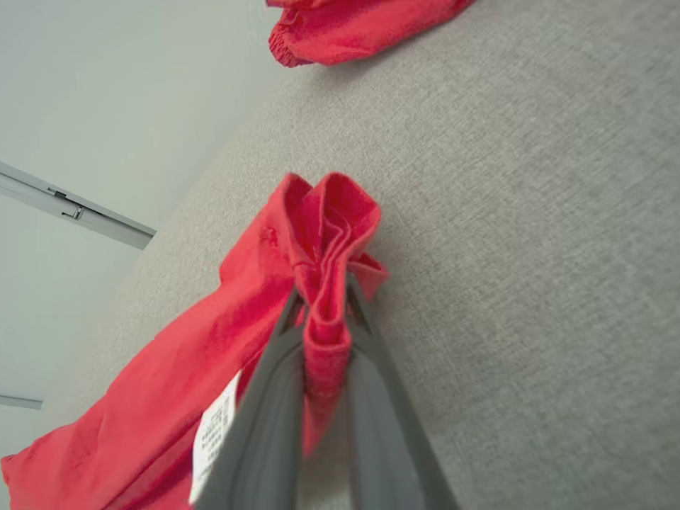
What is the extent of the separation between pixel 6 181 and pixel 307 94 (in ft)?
2.36

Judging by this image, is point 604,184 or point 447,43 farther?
point 447,43

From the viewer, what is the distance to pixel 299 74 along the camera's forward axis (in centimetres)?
27.8

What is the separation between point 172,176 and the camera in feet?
2.33

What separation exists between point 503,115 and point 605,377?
92 mm

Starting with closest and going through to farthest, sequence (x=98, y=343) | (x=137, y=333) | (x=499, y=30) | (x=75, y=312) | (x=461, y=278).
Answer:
(x=461, y=278), (x=499, y=30), (x=137, y=333), (x=98, y=343), (x=75, y=312)

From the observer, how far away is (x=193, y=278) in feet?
0.82

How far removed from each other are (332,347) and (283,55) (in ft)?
0.69

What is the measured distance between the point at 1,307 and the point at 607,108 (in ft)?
3.83

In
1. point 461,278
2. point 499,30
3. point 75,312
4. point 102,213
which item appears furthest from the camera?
point 75,312

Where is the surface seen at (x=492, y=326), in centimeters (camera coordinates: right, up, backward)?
(4.7, -2.2, -11.1)

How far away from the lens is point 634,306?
92mm

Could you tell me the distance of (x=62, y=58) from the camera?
515 mm

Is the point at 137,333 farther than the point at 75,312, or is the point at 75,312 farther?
the point at 75,312

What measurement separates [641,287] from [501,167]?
0.06 meters

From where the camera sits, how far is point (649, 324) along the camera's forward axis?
0.09 metres

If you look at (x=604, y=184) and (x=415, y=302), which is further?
(x=415, y=302)

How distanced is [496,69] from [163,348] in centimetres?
18.7

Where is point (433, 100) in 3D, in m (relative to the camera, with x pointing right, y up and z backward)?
(0.041, 0.069, -0.158)

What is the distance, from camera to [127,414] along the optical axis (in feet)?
0.55

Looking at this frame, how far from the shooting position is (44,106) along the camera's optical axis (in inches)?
21.78

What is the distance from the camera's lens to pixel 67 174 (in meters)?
0.64

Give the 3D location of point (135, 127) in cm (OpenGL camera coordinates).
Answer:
(-38.1, 24.0, -62.1)
